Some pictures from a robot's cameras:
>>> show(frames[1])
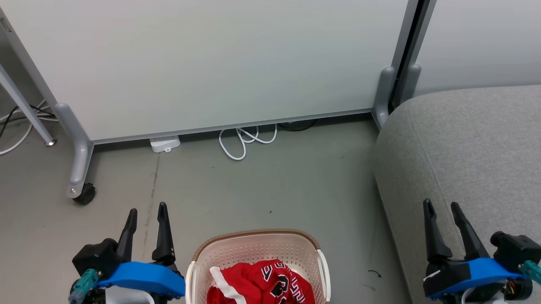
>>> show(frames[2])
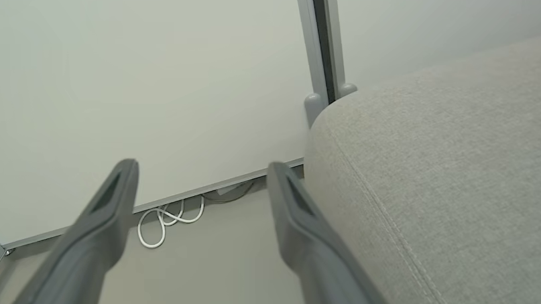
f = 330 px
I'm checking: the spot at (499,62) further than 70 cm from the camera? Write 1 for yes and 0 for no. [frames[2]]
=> 0
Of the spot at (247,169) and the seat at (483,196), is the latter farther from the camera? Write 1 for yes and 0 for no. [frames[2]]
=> 0
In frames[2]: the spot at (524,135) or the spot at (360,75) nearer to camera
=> the spot at (524,135)
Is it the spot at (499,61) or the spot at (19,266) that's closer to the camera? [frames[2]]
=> the spot at (499,61)
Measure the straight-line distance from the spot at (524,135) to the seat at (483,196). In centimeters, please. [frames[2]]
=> ~8.2 cm
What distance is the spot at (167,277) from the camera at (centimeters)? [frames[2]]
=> ~70.8 cm
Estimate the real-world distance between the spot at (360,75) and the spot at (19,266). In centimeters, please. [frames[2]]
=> ~105.1 cm
